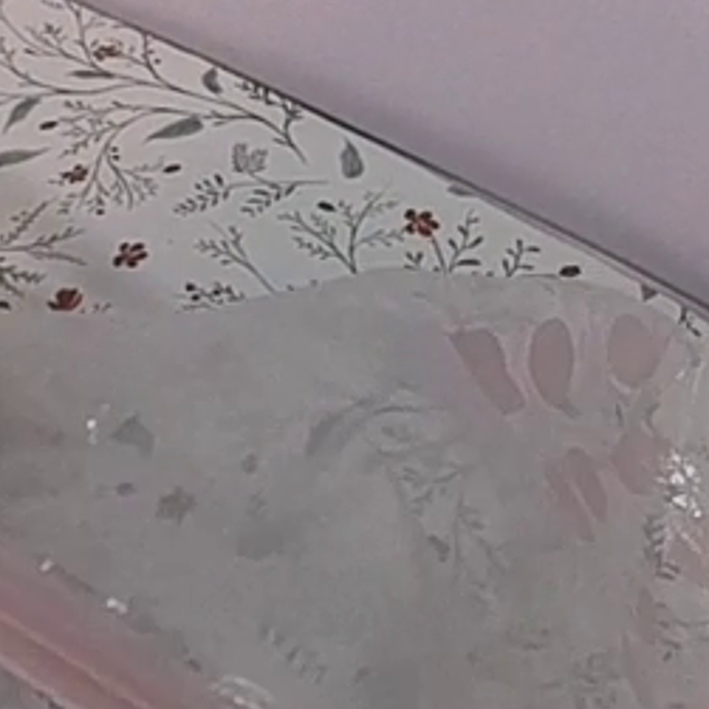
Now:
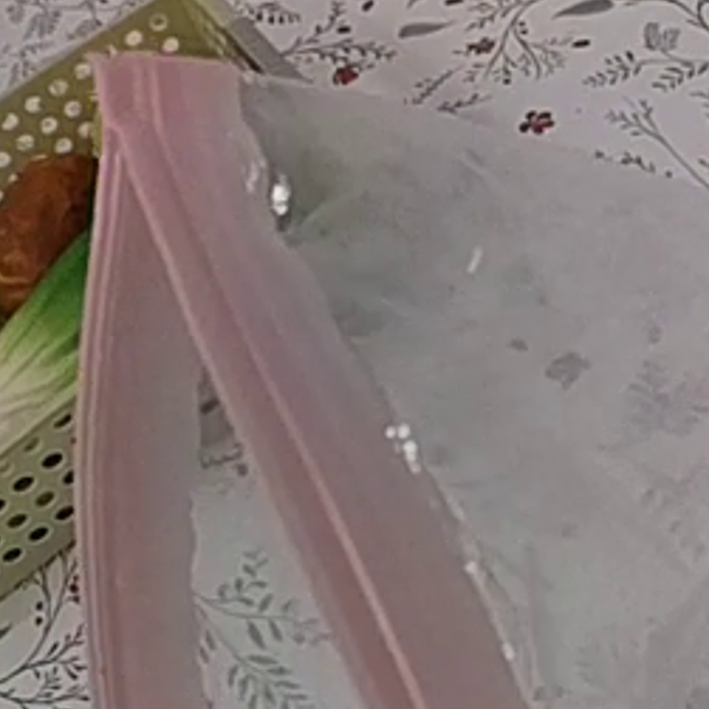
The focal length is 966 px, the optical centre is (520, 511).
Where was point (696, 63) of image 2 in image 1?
[283, 184]
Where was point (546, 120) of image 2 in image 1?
[139, 251]
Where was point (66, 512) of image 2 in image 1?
out of view
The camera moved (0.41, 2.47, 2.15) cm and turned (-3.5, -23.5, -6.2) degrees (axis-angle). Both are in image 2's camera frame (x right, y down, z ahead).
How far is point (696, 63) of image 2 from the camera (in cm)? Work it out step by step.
Match in image 1: (283, 184)
Lens distortion: too large to triangulate
Estimated depth: about 44.3 cm
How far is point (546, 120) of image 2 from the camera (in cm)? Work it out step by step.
Match in image 1: (139, 251)
Lens distortion: too large to triangulate
Estimated depth: about 43.9 cm
